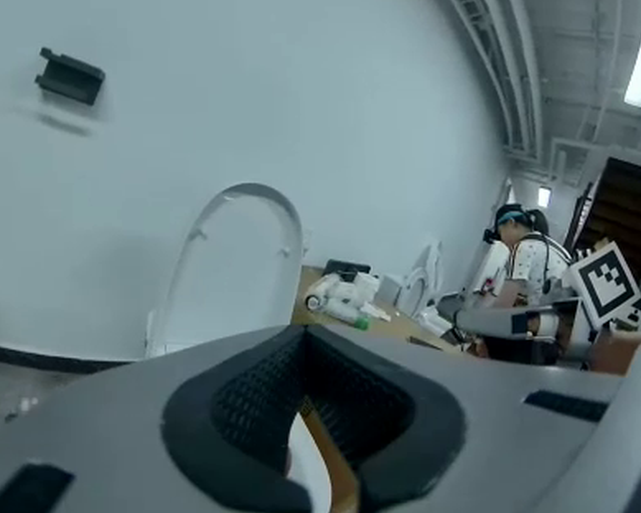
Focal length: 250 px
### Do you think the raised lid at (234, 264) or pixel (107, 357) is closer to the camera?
The raised lid at (234, 264) and pixel (107, 357) differ in depth, and the closer of them is the raised lid at (234, 264).

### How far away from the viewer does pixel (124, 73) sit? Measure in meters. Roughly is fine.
Pixel (124, 73) lies at roughly 0.43m from the camera.

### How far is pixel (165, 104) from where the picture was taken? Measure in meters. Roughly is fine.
Pixel (165, 104) lies at roughly 0.55m from the camera.

